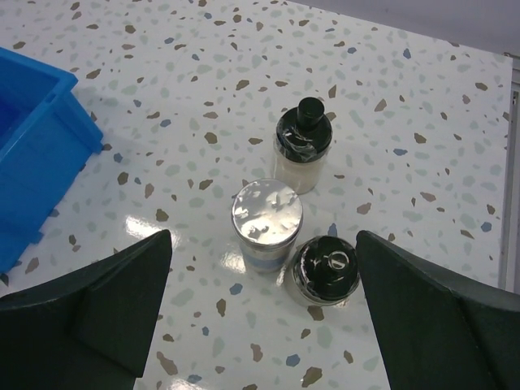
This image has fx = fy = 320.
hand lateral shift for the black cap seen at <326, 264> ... Right by 4.8 centimeters
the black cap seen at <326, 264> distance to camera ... 25.0 centimeters
